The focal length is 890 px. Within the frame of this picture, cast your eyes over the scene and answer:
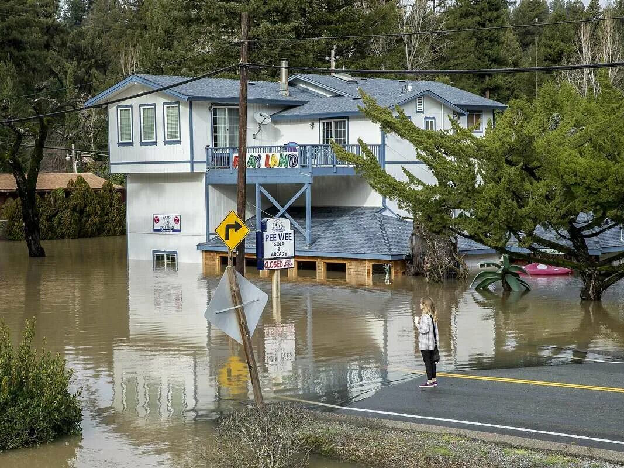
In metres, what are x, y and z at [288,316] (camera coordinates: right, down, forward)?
(-0.63, 2.15, 23.18)

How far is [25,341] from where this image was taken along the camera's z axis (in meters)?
12.3

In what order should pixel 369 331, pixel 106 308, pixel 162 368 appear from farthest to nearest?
pixel 106 308 → pixel 369 331 → pixel 162 368

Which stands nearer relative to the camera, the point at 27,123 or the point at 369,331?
the point at 369,331

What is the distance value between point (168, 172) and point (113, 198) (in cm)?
1855

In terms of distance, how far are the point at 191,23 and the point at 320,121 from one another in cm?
2834

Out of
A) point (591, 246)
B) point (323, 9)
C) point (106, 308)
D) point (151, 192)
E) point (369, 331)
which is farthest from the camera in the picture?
point (323, 9)

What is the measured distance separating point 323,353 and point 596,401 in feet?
21.1

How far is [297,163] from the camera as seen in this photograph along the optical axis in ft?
110

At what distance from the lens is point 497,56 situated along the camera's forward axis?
216ft

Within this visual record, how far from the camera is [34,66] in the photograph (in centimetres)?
7641

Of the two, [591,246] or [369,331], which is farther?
[591,246]

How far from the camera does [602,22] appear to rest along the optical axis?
6776cm

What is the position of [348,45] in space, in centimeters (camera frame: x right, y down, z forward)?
(251, -1304, 6152)

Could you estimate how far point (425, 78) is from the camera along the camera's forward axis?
6489 centimetres

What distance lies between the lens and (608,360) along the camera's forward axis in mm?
16785

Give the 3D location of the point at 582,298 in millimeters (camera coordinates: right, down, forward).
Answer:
(7620, 1823, 25085)

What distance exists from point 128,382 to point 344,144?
72.9 feet

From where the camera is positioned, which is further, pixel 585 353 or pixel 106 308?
pixel 106 308

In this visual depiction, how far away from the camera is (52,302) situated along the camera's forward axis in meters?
26.6

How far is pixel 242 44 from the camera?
2083cm

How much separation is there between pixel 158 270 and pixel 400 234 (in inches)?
400

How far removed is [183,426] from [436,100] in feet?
90.5
